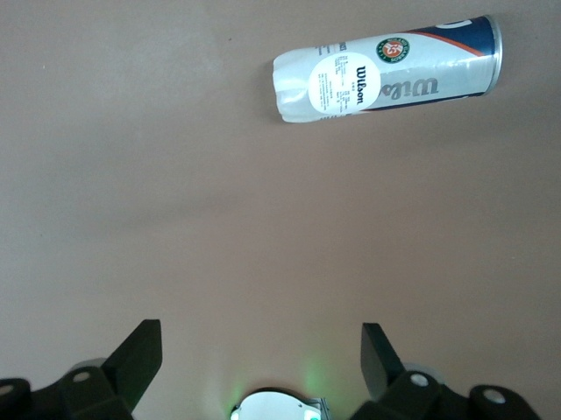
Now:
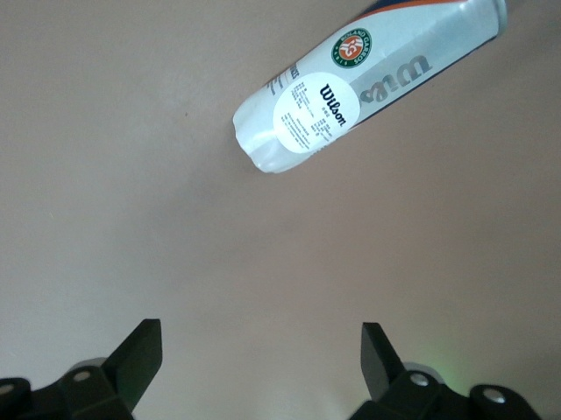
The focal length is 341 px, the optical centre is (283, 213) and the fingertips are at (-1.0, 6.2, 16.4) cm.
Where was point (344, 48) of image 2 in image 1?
[387, 47]
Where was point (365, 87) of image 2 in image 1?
[389, 82]
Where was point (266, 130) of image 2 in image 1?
[302, 78]
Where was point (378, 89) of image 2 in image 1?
[396, 88]
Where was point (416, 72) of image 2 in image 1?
[427, 90]
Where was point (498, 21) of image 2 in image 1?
[490, 82]
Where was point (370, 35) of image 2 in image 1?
[409, 47]
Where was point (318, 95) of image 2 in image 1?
[354, 71]
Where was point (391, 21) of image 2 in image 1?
[427, 44]
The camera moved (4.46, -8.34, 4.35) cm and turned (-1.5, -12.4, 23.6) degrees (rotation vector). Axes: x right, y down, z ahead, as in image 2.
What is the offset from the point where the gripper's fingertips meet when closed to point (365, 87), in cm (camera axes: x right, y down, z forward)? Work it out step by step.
Match in image 1: (389, 82)
Lens distortion: small
With the camera's turn undone = (389, 82) rotated by (1.5, 12.4, -23.6) degrees = (405, 11)
Shift in y = 11 - 87 = -76 px
Pixels from centre = 11 - 213 = -202 px
Depth = (focal length * move down - pixels from centre * move ahead) / shift = (341 * (-8.34) - (-202) * 4.35) / (-76) = (-2843.94 - (-878.7)) / (-76) = -1965.24 / (-76) = 25.9 cm
Right of the camera = (x - centre x) * depth / focal length = (365 - 283) * 25.9 / 341 = 6.2 cm
Down from the camera = (y - centre y) * depth / focal length = (87 - 213) * 25.9 / 341 = -9.6 cm
Offset = (right, down, depth) - fingertips = (6.2, -9.6, 25.9) - (-1.0, 6.2, 16.4) = (7.2, -15.8, 9.5) cm
Would closing now pinch that exact spot? no
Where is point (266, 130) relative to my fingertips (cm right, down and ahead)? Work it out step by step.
Match in image 1: (302, 78)
Lens distortion: small
With the camera's turn undone = (302, 78) rotated by (1.5, 12.4, -23.6) degrees = (316, 54)
Shift in y = 54 - 130 = -76 px
Pixels from centre = 54 - 213 = -159 px
Depth = (focal length * move down - pixels from centre * move ahead) / shift = (341 * (-8.34) - (-159) * 4.35) / (-76) = (-2843.94 - (-691.65)) / (-76) = -2152.29 / (-76) = 28.3 cm
Right of the camera = (x - centre x) * depth / focal length = (266 - 283) * 28.3 / 341 = -1.4 cm
Down from the camera = (y - centre y) * depth / focal length = (130 - 213) * 28.3 / 341 = -6.9 cm
Offset = (right, down, depth) - fingertips = (-1.4, -6.9, 28.3) - (-1.0, 6.2, 16.4) = (-0.4, -13.1, 11.9) cm
Would closing now pinch that exact spot? no
